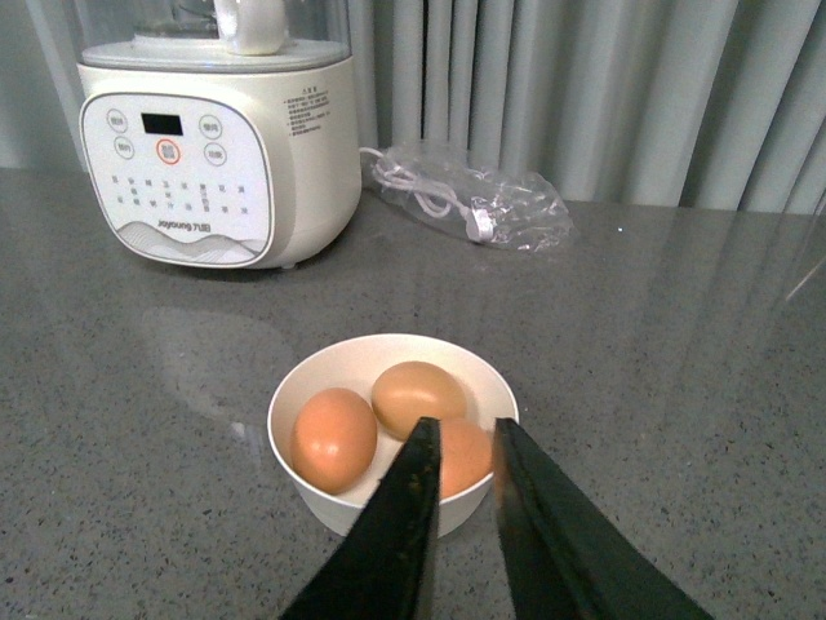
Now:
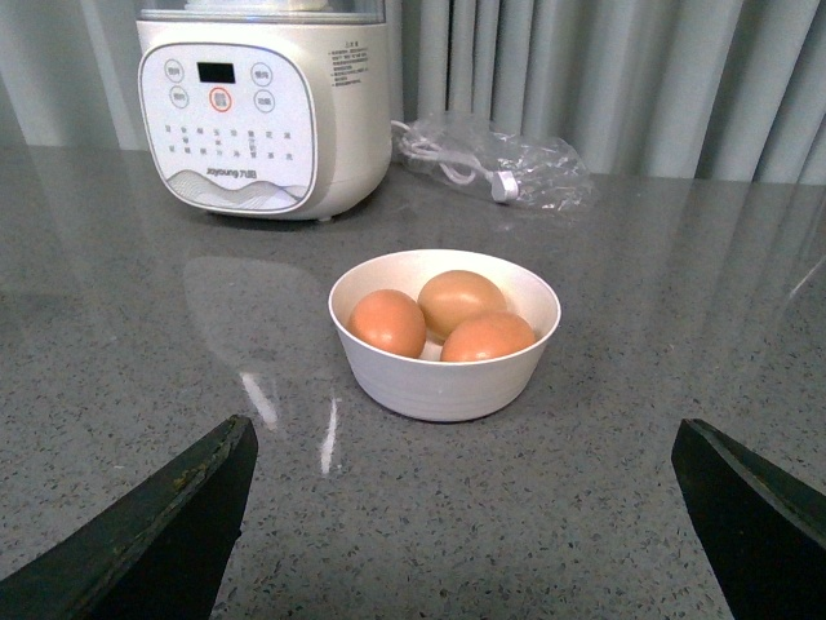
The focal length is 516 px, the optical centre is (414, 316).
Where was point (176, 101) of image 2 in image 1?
[121, 151]
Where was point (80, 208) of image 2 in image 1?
[31, 250]
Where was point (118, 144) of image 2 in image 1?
[79, 165]
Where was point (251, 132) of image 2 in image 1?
[202, 185]
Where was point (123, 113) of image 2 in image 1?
hidden
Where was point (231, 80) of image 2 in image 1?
[179, 132]
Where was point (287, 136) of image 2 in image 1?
[241, 190]
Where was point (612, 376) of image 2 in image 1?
[577, 478]
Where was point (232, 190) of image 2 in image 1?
[186, 243]
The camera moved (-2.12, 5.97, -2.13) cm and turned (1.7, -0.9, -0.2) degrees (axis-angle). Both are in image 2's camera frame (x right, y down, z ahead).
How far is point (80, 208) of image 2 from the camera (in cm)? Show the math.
Same point in image 1: (31, 250)
Lens distortion: small
Without the rotation = (31, 250) rotated by (-1.7, 0.9, 0.2) degrees = (45, 265)
Parallax in y = 265 − 208 = 57 px
Pixels from centre = 265 − 316 = -51 px
Depth = (focal length × move down − pixels from centre × move ahead) ÷ parallax = (516 × 5.97 − (-51) × (-2.13)) ÷ 57 = (3080.52 − 108.63) ÷ 57 = 2971.89 ÷ 57 = 52.1 cm
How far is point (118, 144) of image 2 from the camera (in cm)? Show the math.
Same point in image 1: (79, 165)
Lens distortion: small
Without the rotation = (79, 165) rotated by (-1.7, 0.9, 0.2) degrees = (94, 182)
Parallax in y = 182 − 144 = 38 px
Pixels from centre = 182 − 316 = -134 px
Depth = (focal length × move down − pixels from centre × move ahead) ÷ parallax = (516 × 5.97 − (-134) × (-2.13)) ÷ 38 = (3080.52 − 285.42) ÷ 38 = 2795.1 ÷ 38 = 73.6 cm
